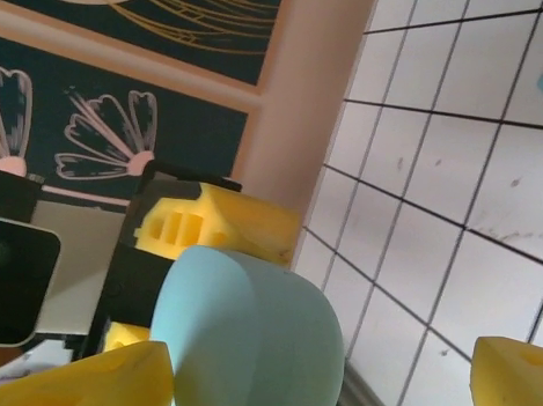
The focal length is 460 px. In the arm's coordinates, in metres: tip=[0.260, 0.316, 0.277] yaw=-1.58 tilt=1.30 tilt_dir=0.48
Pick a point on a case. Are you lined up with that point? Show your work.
Case: pixel (258, 363)
Going straight down, the gripper lands at: (321, 363)
Gap right in the image ~ 0.005 m, ignoring height (the point only appears left of the landing spot because of the viewpoint)
Gap up in the image ~ -0.002 m
Image right, in the arm's axes = (cos(yaw), sin(yaw)) = (cos(-1.58), sin(-1.58)) = (-0.009, -1.000)
Image up, in the arm's axes = (-sin(yaw), cos(yaw)) = (1.000, -0.009)
Move = gap right * image right + gap up * image up = 0.005 * (-0.009, -1.000) + (-0.002) * (1.000, -0.009) = (-0.002, -0.005) m
New position = tip + move = (0.260, 0.316) + (-0.002, -0.005) = (0.258, 0.311) m
Length of the move = sqrt((-0.002)**2 + (-0.005)**2) = 0.005 m
Lined up (within 0.02 m)? 0.005 < 0.02, so yes
